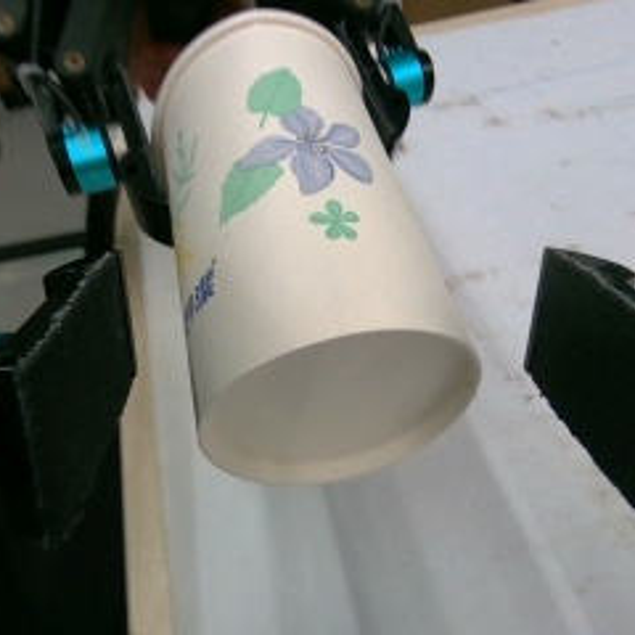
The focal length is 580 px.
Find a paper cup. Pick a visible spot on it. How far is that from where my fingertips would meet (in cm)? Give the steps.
Where the fingertips would meet: pixel (330, 350), depth ≈ 11.2 cm
Paper cup: pixel (334, 363), depth ≈ 9.0 cm
Ahead = object depth - fingertip depth = 9.0 - 11.2 = -2.2 cm
Right of the fingertips ≈ -0.1 cm
Down from the fingertips ≈ 0.1 cm
Total distance = √(ahead² + right² + down²) = √((-2.2)² + (-0.1)² + 0.1²) = 2.2 cm
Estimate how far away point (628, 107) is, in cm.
37.5
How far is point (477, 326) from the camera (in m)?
0.250
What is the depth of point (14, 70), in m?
0.147
